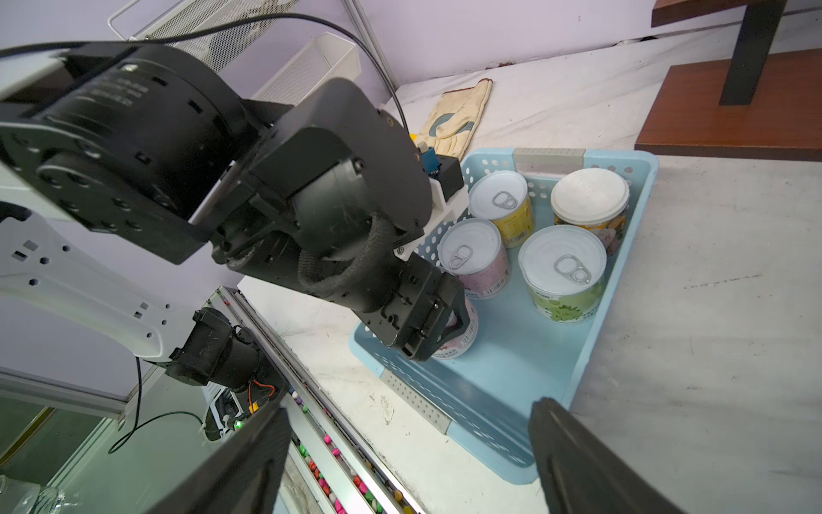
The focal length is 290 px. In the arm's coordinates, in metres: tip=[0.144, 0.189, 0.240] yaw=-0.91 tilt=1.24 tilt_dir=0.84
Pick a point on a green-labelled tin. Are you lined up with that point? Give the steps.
Green-labelled tin: at (562, 273)
Where the gripper would land if it went straight down: (507, 472)
Error right in the image ≈ 0.077 m
Error up in the image ≈ 0.140 m
Image right, in the arm's axes = (cos(yaw), sin(yaw)) = (cos(-0.91), sin(-0.91)) = (0.614, -0.790)
Image up, in the arm's axes = (-sin(yaw), cos(yaw)) = (0.790, 0.614)
Move = error right × image right + error up × image up = 0.077 × (0.614, -0.790) + 0.140 × (0.790, 0.614) = (0.158, 0.025) m
Target = tip + move = (0.144, 0.189) + (0.158, 0.025) = (0.302, 0.214) m
Length of the move = √(0.158² + 0.025²) = 0.160 m
Lined up (within 0.02 m)? 0.160 ≥ 0.02, so no
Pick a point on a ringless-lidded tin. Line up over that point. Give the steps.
Ringless-lidded tin: at (590, 197)
Where the gripper would land if it went straight down: (507, 472)
Error right in the image ≈ 0.125 m
Error up in the image ≈ 0.200 m
Image right, in the arm's axes = (cos(yaw), sin(yaw)) = (cos(-0.91), sin(-0.91)) = (0.614, -0.790)
Image up, in the arm's axes = (-sin(yaw), cos(yaw)) = (0.790, 0.614)
Move = error right × image right + error up × image up = 0.125 × (0.614, -0.790) + 0.200 × (0.790, 0.614) = (0.235, 0.024) m
Target = tip + move = (0.144, 0.189) + (0.235, 0.024) = (0.379, 0.213) m
Length of the move = √(0.235² + 0.024²) = 0.236 m
Lined up before the move (within 0.02 m)? 0.236 ≥ 0.02, so no
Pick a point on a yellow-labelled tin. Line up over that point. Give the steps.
Yellow-labelled tin: at (502, 207)
Where the gripper would land if it went straight down: (507, 472)
Error right in the image ≈ 0.045 m
Error up in the image ≈ 0.244 m
Image right, in the arm's axes = (cos(yaw), sin(yaw)) = (cos(-0.91), sin(-0.91)) = (0.614, -0.790)
Image up, in the arm's axes = (-sin(yaw), cos(yaw)) = (0.790, 0.614)
Move = error right × image right + error up × image up = 0.045 × (0.614, -0.790) + 0.244 × (0.790, 0.614) = (0.220, 0.114) m
Target = tip + move = (0.144, 0.189) + (0.220, 0.114) = (0.364, 0.303) m
Length of the move = √(0.220² + 0.114²) = 0.248 m
Lined up before the move (within 0.02 m)? 0.248 ≥ 0.02, so no
